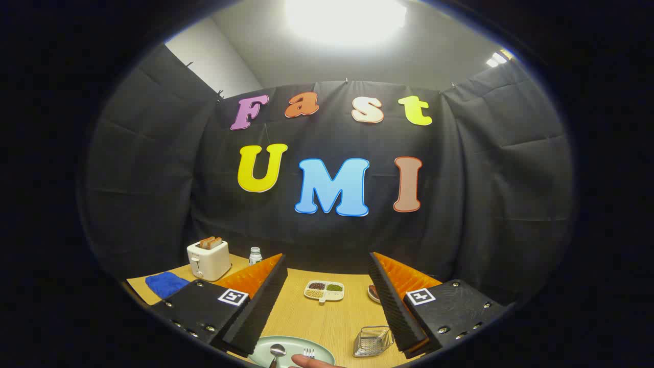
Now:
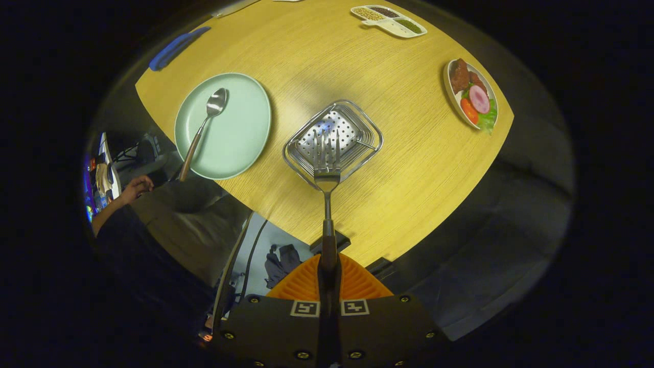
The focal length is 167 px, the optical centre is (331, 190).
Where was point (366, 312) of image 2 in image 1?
on the gripper
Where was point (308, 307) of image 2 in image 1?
on the gripper
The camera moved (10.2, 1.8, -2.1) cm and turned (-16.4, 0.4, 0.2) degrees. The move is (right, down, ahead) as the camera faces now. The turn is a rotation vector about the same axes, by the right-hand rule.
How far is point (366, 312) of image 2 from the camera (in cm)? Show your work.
Match in image 1: it moves with the camera, so can't triangulate
Depth ≈ 5.7 cm
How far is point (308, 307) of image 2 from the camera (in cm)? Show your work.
Match in image 1: it moves with the camera, so can't triangulate
Depth ≈ 6.2 cm
